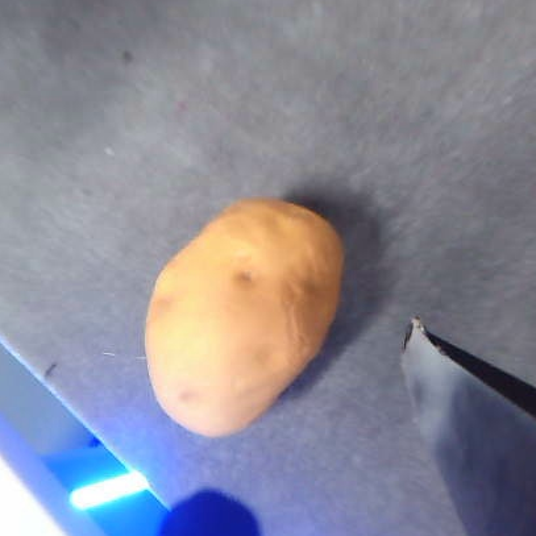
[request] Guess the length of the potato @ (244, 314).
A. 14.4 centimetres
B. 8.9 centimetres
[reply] B
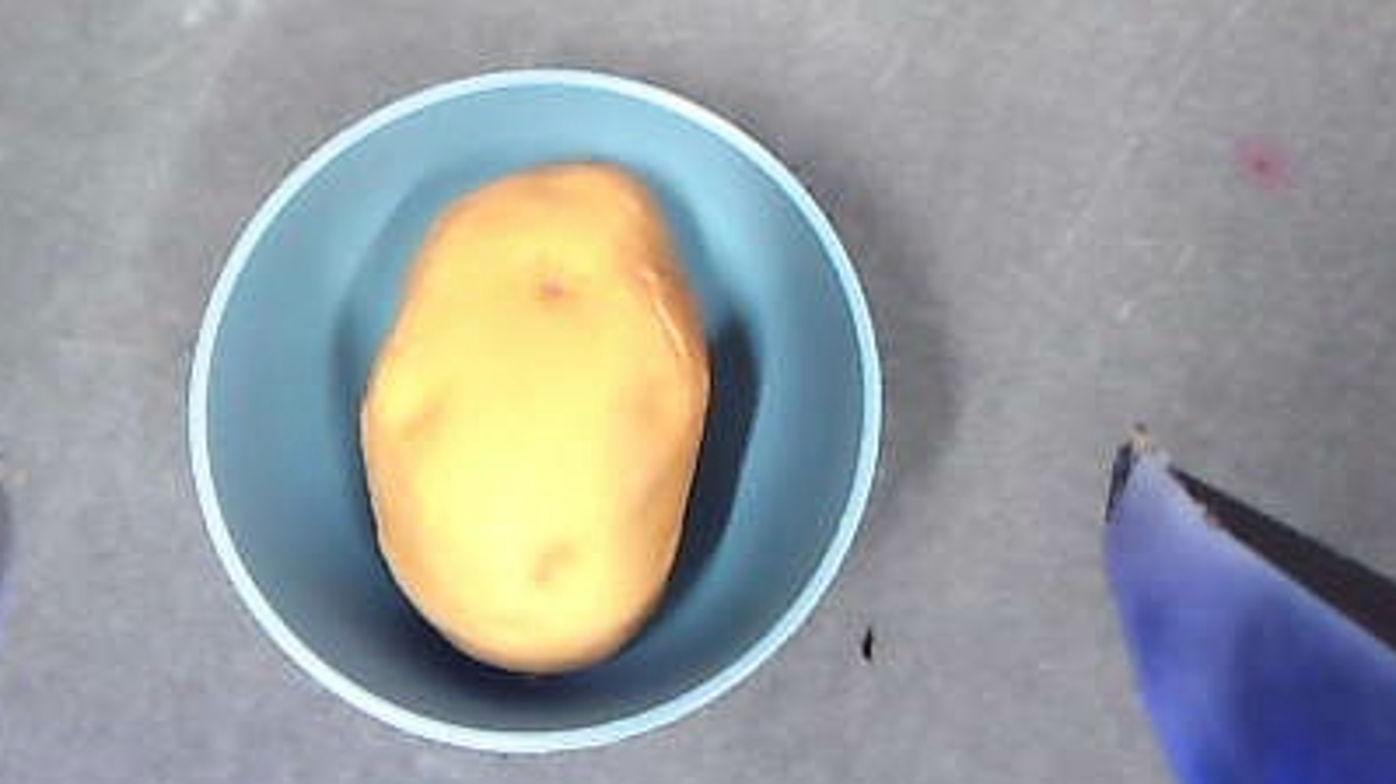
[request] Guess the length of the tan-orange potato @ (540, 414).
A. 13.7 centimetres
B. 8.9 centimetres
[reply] B
